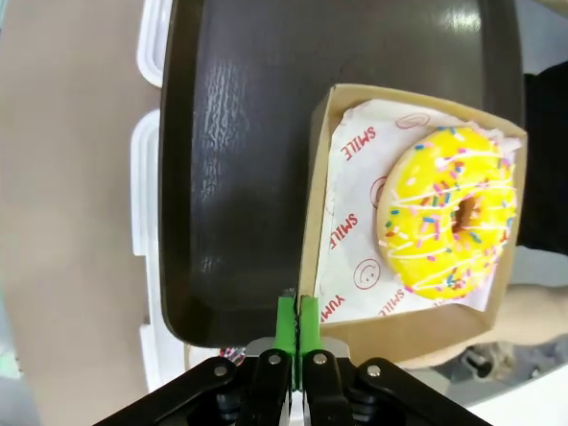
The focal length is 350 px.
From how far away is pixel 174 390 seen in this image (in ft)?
0.288

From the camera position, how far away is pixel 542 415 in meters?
0.782

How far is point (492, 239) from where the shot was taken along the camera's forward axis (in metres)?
0.166

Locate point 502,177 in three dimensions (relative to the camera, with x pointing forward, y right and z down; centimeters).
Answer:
(16.1, 11.7, -2.0)

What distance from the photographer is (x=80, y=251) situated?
1.363ft

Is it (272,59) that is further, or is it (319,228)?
(272,59)

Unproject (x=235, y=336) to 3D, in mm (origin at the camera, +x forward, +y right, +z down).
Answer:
(217, -32, 81)

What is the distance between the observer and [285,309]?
13.5 centimetres

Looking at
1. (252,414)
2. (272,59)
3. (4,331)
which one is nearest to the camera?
(252,414)

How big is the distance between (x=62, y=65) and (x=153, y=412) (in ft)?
1.526

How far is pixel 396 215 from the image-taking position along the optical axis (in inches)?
6.04

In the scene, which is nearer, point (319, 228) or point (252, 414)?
point (252, 414)

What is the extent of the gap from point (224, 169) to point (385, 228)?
11.6 cm

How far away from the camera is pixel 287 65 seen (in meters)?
0.220

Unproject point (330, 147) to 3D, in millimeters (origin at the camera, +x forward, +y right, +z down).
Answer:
(151, 20, -29)

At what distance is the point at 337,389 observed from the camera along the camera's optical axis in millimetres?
87

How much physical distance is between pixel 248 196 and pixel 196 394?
0.155 meters

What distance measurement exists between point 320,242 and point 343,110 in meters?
0.060

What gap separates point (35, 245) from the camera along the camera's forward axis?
40.0 cm

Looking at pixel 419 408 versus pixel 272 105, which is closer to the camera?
pixel 419 408

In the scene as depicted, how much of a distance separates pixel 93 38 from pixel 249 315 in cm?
40.5

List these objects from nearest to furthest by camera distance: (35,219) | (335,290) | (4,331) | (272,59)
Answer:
1. (335,290)
2. (272,59)
3. (35,219)
4. (4,331)

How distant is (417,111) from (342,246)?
7.4 cm
